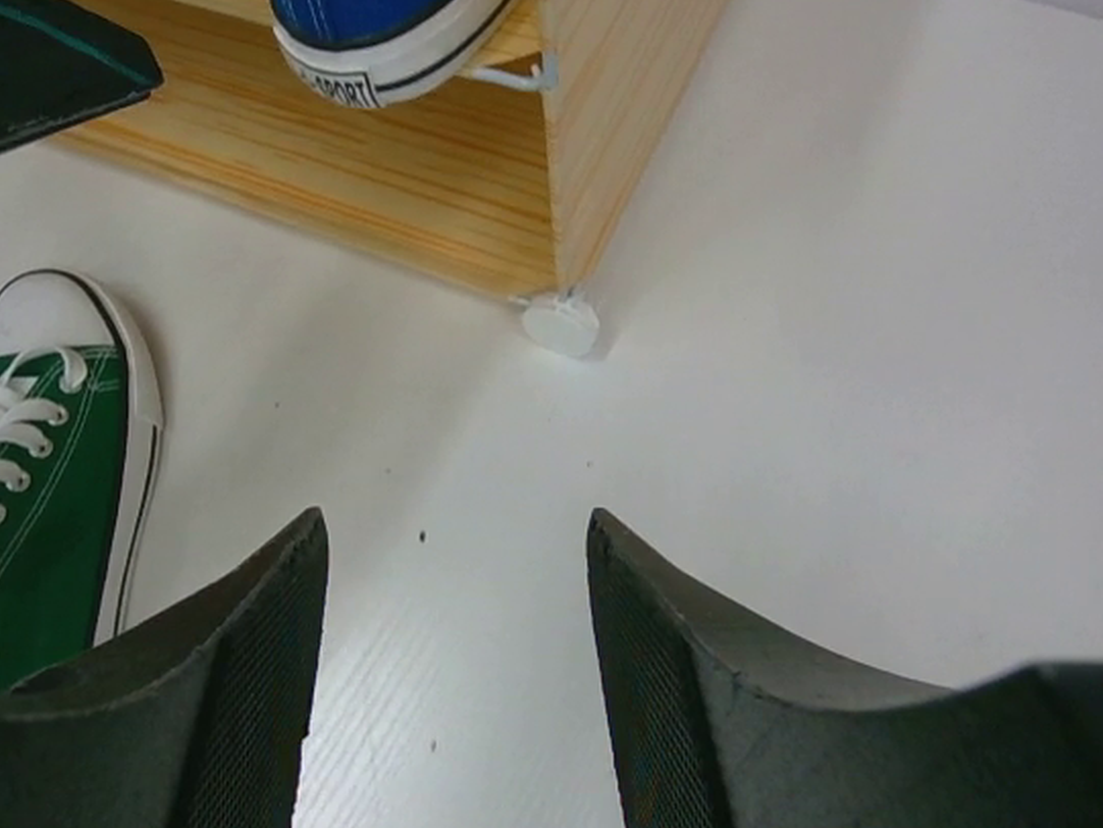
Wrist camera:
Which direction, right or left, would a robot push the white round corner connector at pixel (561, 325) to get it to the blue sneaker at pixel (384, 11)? left
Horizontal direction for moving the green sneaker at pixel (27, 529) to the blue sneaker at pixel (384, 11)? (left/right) right
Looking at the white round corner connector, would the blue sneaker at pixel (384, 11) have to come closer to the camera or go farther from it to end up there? farther
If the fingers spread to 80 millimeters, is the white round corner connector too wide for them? no
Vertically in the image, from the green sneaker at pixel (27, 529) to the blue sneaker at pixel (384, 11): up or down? up
